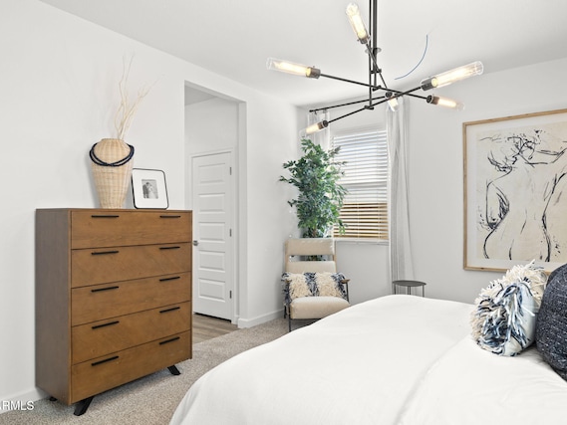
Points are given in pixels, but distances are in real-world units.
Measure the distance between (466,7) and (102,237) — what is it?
290 cm

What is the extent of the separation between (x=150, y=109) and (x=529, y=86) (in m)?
3.49

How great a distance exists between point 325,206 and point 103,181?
2.55 metres

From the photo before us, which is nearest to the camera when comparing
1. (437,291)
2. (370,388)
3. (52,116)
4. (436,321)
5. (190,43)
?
(370,388)

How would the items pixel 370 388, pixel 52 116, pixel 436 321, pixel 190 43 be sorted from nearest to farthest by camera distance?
pixel 370 388, pixel 436 321, pixel 52 116, pixel 190 43

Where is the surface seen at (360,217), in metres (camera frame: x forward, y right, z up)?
(4.89, 0.94, -0.06)

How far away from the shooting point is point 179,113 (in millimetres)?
3687

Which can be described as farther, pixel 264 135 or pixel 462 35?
pixel 264 135

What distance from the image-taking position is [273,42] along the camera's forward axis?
3.31 metres

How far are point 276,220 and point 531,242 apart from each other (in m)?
2.66

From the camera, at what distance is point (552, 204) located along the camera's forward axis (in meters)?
3.64

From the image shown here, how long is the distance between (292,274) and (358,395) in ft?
10.4

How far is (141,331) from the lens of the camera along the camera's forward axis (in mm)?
2853

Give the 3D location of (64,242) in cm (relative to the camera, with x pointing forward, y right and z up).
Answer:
(247, -136, -19)

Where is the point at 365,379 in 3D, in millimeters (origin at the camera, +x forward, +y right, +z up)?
(1304, 267, -548)

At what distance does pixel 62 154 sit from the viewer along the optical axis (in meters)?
2.85

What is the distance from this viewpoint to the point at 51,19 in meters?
2.78

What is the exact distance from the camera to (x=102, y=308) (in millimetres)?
2608

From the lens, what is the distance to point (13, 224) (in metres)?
2.59

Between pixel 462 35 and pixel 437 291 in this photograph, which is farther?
pixel 437 291

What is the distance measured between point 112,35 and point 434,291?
153 inches

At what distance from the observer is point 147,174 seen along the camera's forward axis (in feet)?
10.9
